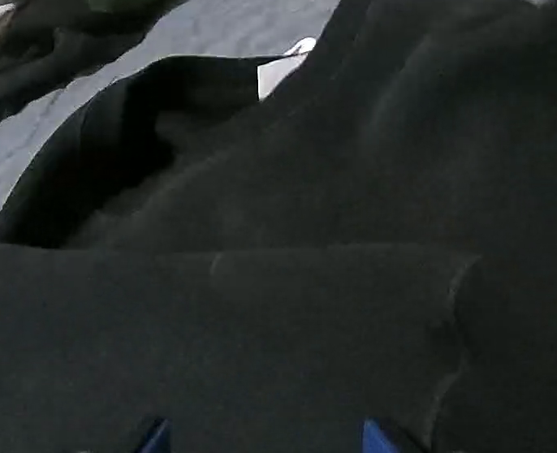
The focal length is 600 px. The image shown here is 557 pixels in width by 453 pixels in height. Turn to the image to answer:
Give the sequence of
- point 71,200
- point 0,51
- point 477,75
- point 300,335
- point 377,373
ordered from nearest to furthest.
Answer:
1. point 377,373
2. point 300,335
3. point 477,75
4. point 71,200
5. point 0,51

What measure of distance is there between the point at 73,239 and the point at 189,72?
11.1 cm

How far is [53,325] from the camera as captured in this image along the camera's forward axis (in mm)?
231

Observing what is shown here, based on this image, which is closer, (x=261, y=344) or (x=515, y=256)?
(x=515, y=256)

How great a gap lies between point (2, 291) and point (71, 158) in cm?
8.6

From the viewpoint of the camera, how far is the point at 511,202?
0.522 ft

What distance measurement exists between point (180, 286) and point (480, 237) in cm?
10.4

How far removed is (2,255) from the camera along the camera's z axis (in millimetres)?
276

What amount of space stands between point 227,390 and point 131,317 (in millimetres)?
58

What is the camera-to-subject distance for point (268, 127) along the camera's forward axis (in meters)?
0.260

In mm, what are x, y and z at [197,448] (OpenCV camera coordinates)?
(-23, 62, 162)

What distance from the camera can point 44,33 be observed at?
574 millimetres

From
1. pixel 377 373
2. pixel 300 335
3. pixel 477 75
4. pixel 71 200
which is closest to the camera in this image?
pixel 377 373

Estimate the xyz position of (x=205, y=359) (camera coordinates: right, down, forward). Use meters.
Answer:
(-0.022, 0.041, 0.183)

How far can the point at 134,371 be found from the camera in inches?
7.66

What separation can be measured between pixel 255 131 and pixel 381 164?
8.2cm

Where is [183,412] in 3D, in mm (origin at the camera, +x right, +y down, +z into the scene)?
(-28, 55, 174)

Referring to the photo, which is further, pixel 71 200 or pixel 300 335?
pixel 71 200

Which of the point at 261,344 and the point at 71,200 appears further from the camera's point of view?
the point at 71,200

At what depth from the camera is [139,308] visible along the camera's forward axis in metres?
0.213

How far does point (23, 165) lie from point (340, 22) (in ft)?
0.999

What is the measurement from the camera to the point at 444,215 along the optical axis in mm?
171

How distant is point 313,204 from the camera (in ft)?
0.676
